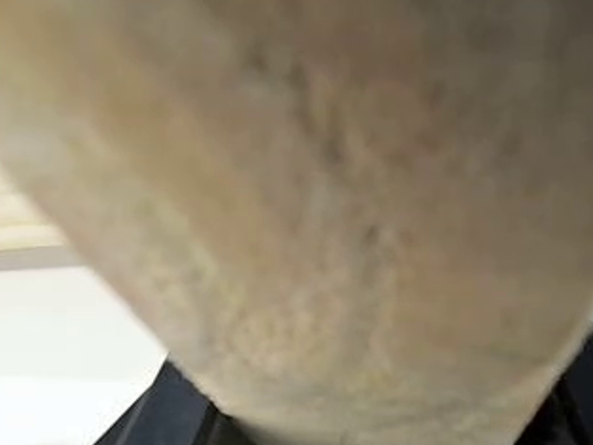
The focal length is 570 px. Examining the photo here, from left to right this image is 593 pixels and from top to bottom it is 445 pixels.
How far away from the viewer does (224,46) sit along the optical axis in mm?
61

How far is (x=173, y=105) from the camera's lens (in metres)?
0.066

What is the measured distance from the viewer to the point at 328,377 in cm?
6.2

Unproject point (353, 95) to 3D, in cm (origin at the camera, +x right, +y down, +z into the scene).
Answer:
(0.6, -1.3, 6.1)

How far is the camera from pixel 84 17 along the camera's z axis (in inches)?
2.52

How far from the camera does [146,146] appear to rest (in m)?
0.071

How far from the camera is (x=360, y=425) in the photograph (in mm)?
63

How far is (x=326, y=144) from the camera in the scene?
65 millimetres

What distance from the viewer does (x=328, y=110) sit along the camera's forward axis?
6.2 cm

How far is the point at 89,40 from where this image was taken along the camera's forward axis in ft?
0.215

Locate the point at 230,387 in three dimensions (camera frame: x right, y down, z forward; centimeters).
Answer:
(-0.7, 1.8, 6.4)

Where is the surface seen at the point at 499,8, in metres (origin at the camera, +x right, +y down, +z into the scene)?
(0.020, -0.021, 0.055)
